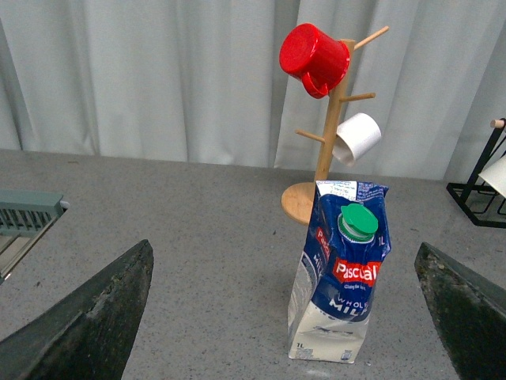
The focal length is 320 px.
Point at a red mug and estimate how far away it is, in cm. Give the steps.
Pixel: (314, 56)
Edges: (289, 33), (341, 80)
Span in pixels = sqrt((341 - 289)^2 + (80 - 33)^2) = 70 px
Real span: about 9.3 cm
Depth = focal length * real span / span in pixels = 320 * 9.3 / 70 = 42.5 cm
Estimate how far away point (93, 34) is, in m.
0.578
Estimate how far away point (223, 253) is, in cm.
48.2
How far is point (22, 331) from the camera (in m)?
0.062
